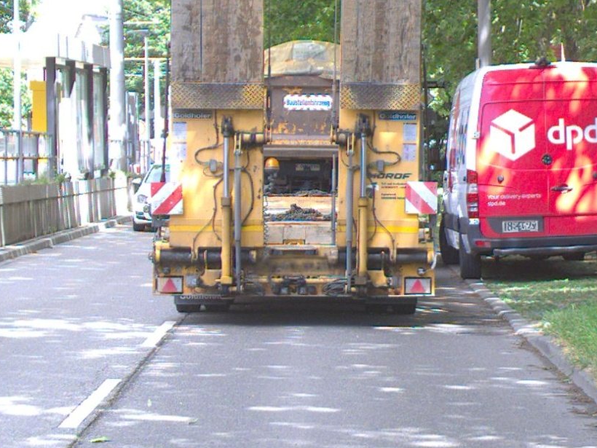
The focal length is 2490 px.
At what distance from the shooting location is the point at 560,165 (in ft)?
97.0

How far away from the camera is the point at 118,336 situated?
21370 mm

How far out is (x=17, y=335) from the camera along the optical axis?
2105cm

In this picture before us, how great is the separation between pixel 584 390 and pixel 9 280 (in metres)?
14.0

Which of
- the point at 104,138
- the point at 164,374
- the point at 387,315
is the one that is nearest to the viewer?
the point at 164,374

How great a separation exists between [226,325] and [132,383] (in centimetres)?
560

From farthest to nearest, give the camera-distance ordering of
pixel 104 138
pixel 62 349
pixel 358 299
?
1. pixel 104 138
2. pixel 358 299
3. pixel 62 349

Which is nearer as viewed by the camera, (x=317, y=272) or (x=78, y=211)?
(x=317, y=272)

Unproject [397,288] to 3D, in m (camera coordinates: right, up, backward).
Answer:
(0.86, -0.57, -21.91)

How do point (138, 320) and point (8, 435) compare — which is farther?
point (138, 320)

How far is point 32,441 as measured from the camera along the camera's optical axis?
13465 millimetres

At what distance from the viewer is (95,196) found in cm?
4827

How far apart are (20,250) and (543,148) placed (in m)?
9.09

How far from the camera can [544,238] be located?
2956 cm

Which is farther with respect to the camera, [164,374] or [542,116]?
[542,116]

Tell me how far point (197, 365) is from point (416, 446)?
5051mm

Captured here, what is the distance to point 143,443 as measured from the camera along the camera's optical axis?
13481mm

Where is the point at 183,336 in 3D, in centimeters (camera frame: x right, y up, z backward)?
(-98, -95, -2133)

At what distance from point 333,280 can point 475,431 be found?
7.89 meters

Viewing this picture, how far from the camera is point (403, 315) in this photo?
23812 mm

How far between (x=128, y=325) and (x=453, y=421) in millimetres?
7964

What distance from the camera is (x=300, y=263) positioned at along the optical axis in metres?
21.9

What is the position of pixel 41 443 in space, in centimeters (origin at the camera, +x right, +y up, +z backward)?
(-139, -117, -1346)
